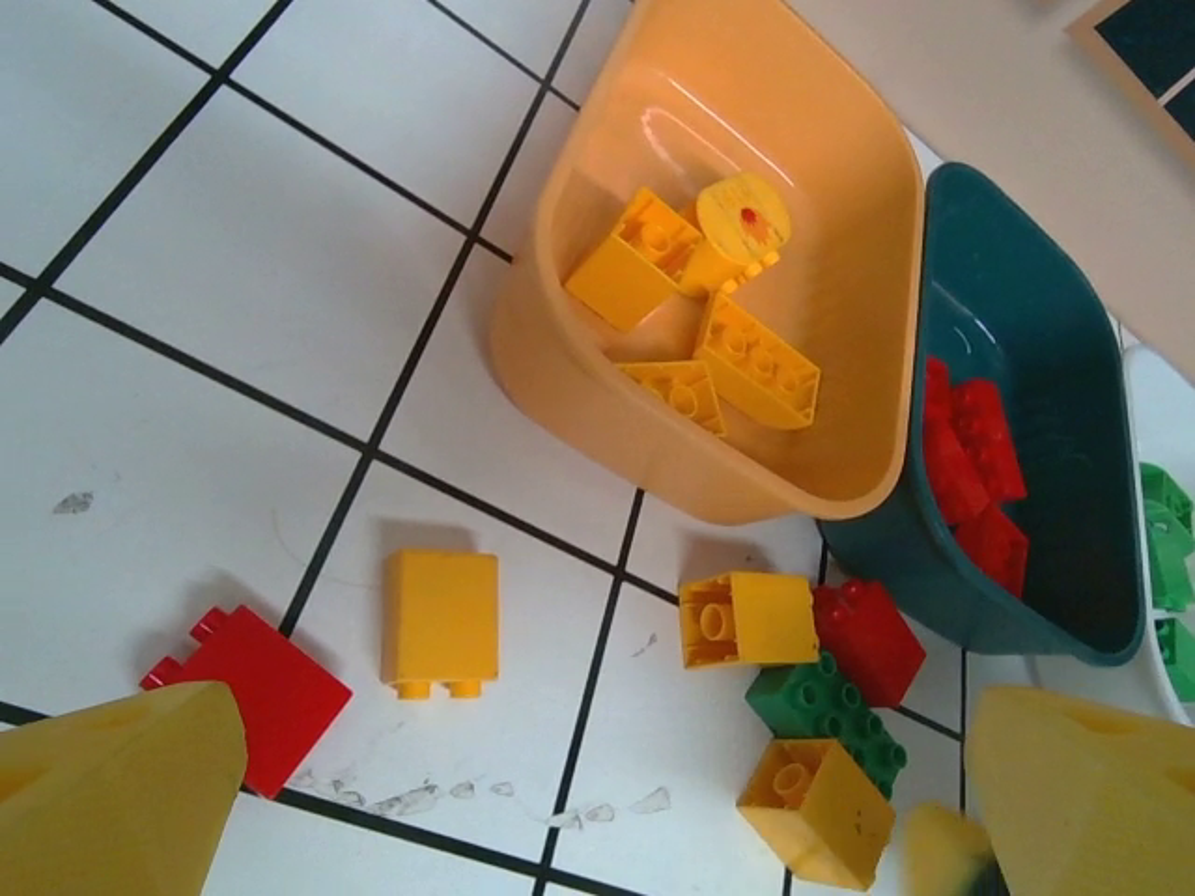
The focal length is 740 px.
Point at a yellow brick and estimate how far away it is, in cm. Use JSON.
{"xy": [740, 616], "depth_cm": 25.5}
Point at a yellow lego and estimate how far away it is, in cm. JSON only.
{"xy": [441, 592], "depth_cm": 21.9}
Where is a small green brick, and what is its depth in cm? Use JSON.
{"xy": [803, 700], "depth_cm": 27.0}
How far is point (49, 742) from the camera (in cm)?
7.4
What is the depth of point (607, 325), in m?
0.303
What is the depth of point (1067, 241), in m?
0.558
